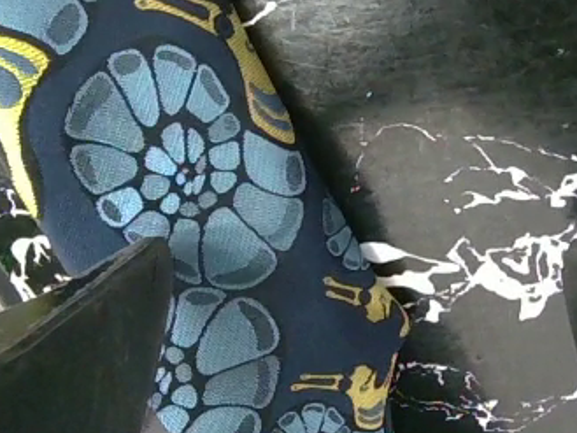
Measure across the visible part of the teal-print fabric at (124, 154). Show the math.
True size ≈ 5.7 cm
Opposite edges: (26, 203), (270, 82)
Apparent size = √((270 − 26)² + (203 − 82)²) = 272 px
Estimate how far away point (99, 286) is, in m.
0.12
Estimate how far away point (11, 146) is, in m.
0.13
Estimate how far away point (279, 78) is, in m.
0.16
